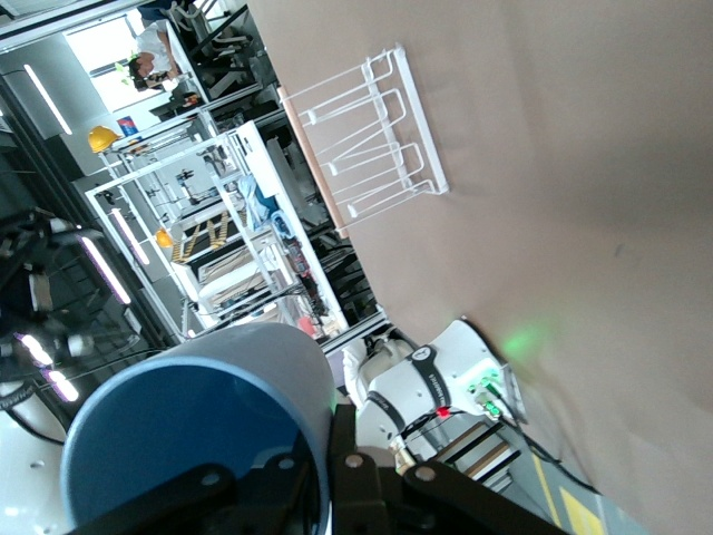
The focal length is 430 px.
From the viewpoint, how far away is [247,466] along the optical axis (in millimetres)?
190

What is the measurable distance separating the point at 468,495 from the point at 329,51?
952mm

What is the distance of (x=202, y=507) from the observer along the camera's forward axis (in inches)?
4.01

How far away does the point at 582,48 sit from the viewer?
14.86 inches

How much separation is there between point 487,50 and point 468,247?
0.35 m

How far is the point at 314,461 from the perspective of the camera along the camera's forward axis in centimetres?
12.4

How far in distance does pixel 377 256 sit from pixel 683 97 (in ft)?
3.45

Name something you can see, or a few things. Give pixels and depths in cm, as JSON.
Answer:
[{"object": "cup", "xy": [201, 424], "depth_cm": 18.4}]

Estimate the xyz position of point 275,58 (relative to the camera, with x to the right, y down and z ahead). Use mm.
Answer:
(-255, -642, 1306)

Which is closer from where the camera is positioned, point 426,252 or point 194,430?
point 194,430

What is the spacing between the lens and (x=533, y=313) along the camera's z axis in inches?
26.38

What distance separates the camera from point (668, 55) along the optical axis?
317mm

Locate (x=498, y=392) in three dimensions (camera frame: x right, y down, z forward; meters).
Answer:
(0.288, 0.256, 0.890)

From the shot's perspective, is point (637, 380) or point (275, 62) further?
point (275, 62)

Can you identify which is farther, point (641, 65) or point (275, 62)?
point (275, 62)

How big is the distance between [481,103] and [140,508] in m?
0.55

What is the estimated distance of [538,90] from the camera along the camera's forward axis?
17.54 inches

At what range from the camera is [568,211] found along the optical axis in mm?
491
